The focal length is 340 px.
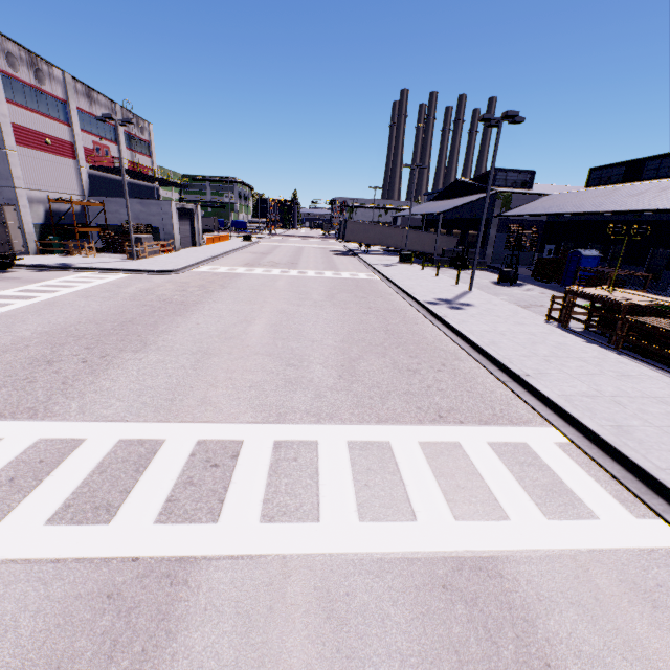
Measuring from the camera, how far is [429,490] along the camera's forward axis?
5379 millimetres

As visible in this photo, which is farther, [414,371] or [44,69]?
[44,69]

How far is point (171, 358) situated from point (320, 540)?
7288 mm

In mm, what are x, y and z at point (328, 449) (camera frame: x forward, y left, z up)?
(6207, 126, -2124)

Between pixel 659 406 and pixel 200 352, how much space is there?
12.1 meters

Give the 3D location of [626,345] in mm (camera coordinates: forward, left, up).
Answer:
(12102, -10532, -397)

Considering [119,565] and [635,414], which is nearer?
[119,565]

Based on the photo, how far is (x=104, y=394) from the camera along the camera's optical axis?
7.64 meters

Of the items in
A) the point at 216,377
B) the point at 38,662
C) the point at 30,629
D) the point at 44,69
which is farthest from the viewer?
the point at 44,69

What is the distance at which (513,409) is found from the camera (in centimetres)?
798

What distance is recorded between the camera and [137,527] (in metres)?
4.47

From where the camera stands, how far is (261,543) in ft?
14.2

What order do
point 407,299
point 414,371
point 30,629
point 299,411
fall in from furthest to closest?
1. point 407,299
2. point 414,371
3. point 299,411
4. point 30,629

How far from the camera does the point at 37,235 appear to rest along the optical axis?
27.2 m

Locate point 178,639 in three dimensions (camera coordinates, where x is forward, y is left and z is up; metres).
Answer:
(3.32, 1.55, -3.01)

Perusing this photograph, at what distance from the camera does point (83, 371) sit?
341 inches

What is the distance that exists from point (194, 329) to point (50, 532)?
8.60 metres

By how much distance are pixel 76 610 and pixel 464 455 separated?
584 cm

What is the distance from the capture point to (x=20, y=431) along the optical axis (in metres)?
6.21

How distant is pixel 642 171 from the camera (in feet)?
96.6

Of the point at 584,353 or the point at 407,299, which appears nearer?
the point at 584,353

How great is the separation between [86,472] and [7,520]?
1.01 m

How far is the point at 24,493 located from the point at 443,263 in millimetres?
37491
